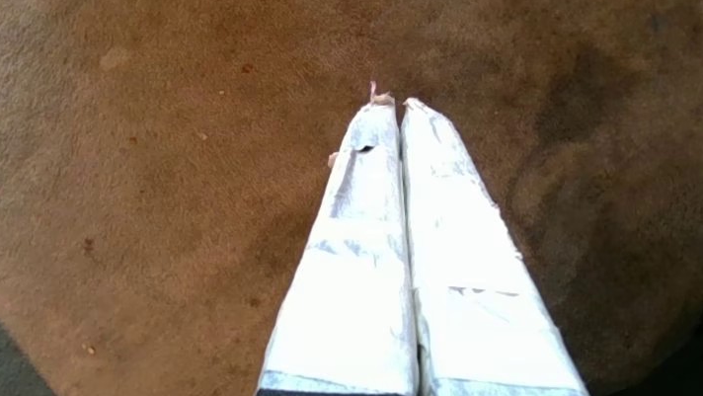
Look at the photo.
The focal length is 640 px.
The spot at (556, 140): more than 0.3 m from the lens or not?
Yes.
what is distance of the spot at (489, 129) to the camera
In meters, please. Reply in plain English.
Close to 0.584 m.
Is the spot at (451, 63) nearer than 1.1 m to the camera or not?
Yes.
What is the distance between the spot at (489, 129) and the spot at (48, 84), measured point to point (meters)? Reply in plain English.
0.410 m or so.
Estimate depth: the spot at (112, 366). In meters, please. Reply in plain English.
It's about 0.597 m away.
